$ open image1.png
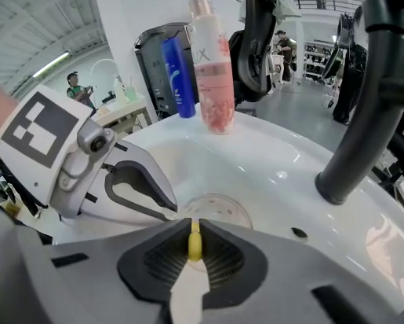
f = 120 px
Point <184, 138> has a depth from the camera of 8.9 inches.
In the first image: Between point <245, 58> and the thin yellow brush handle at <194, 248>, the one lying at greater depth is point <245, 58>.
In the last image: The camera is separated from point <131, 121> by 30.5 inches.
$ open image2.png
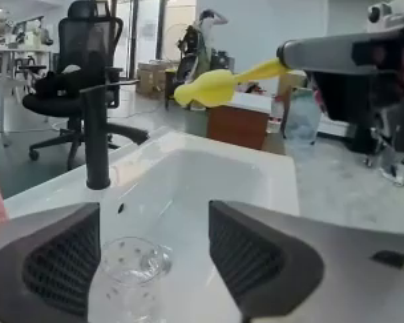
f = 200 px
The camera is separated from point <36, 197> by 10.4 inches.
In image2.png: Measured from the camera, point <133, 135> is 11.1 inches away.
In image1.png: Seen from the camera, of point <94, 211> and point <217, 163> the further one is point <217, 163>.
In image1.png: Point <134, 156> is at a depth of 5.0 inches.
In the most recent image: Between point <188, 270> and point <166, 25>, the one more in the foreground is point <188, 270>.
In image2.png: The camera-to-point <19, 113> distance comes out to 63.7 inches.
